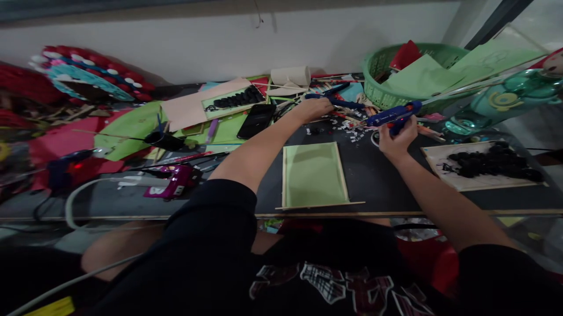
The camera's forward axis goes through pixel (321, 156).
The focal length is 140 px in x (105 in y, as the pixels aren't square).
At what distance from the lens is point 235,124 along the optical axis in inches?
16.91

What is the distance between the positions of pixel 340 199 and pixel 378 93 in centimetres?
36.5

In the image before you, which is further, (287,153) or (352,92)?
(352,92)

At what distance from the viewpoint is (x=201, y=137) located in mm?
423

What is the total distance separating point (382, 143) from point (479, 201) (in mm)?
277

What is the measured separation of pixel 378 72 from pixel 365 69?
5.78 inches

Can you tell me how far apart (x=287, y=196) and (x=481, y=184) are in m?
0.442

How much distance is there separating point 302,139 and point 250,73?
45.1cm

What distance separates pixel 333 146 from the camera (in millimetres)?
377

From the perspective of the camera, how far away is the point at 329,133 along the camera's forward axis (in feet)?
1.325

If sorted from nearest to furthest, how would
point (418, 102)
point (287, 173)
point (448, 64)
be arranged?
1. point (418, 102)
2. point (287, 173)
3. point (448, 64)

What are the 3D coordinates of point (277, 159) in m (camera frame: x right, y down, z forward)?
(-0.118, 0.012, 0.373)

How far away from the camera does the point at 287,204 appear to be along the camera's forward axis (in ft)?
1.018

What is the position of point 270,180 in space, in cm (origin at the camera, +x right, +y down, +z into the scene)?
(-12.7, 7.9, 34.6)

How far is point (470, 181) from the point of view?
0.319m

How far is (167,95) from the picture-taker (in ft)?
1.717

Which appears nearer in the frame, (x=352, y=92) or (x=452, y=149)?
(x=452, y=149)

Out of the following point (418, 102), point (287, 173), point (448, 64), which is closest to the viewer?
point (418, 102)

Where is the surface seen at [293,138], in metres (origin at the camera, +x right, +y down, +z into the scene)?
(-0.081, -0.066, 0.401)

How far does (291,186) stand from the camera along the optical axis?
0.333 meters

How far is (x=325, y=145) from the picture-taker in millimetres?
382

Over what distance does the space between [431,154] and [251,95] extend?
1.949ft
